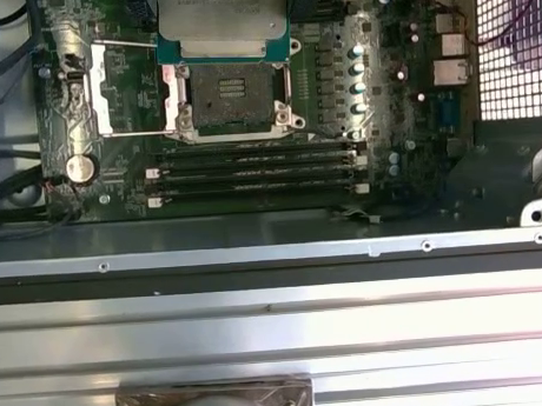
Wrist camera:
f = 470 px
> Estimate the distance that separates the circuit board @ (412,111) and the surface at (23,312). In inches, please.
roughly 13.2 inches
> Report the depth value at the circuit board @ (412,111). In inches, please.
roughly 13.6 inches
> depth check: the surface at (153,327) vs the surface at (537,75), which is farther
the surface at (153,327)
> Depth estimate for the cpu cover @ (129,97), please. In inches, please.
roughly 13.0 inches
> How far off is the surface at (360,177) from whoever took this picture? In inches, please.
roughly 13.1 inches
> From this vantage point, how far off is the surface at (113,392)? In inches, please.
roughly 15.1 inches
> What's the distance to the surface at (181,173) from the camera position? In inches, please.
roughly 13.3 inches
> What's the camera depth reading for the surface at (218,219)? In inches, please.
roughly 13.1 inches
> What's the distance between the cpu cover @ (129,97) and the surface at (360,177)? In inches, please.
roughly 6.9 inches
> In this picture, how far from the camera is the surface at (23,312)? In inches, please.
roughly 14.2 inches
